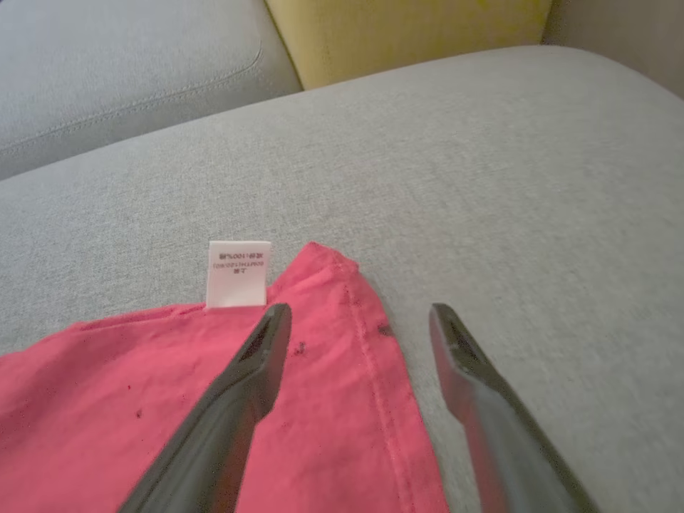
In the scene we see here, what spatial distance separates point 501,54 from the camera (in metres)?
0.323

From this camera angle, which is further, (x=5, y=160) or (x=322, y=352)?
(x=5, y=160)

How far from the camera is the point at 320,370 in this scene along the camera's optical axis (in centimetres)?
14.2

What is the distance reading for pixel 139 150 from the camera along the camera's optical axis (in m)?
0.289

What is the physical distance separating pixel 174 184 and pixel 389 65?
0.299 metres

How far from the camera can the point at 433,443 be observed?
5.18 inches

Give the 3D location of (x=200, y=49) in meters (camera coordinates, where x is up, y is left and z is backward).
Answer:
(0.254, 0.174, -0.455)

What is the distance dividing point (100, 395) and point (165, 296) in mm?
55

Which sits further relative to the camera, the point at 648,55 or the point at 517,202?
the point at 648,55

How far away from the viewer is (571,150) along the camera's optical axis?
219 mm

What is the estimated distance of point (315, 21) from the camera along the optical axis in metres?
0.389

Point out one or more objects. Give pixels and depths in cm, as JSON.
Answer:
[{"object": "yellow cushion", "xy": [398, 28], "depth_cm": 39.4}, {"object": "grey cushion", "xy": [77, 72], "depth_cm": 44.6}, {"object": "garment", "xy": [112, 398], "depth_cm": 14.9}, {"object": "small white label", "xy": [239, 274], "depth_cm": 17.5}]

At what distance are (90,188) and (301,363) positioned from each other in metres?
0.225

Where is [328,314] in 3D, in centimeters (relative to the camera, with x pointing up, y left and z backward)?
(-2.6, 0.6, -15.3)

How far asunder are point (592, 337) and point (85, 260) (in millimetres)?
271

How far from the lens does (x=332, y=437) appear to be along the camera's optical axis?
130 mm

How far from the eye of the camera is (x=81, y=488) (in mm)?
132

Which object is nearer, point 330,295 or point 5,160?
point 330,295
